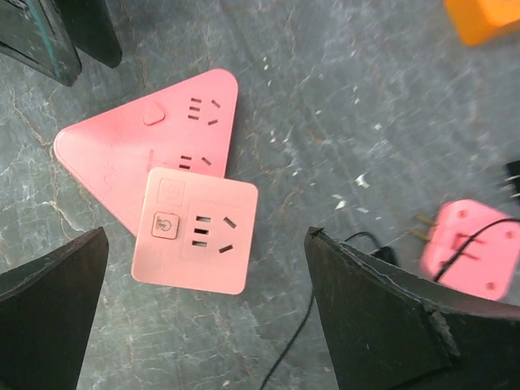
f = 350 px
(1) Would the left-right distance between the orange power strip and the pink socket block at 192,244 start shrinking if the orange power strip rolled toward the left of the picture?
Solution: Yes
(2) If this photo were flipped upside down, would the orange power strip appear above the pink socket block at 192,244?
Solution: No
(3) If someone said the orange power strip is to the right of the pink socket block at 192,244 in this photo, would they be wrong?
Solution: No
